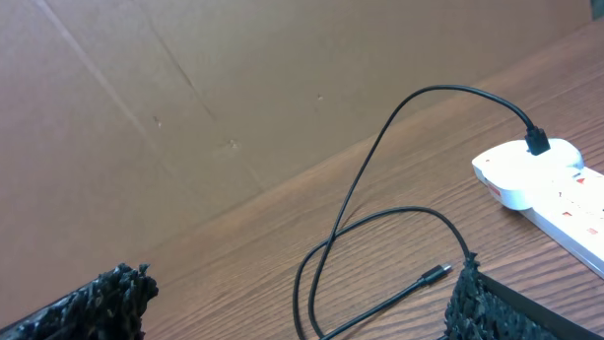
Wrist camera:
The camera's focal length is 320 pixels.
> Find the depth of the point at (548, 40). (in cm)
about 55.7 cm
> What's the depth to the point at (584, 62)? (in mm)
about 456 mm
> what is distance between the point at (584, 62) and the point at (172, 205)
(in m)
about 0.761 m
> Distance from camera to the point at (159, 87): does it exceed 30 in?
no
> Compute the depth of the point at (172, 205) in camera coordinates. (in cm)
about 68.9 cm
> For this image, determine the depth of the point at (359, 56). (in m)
about 0.567 m
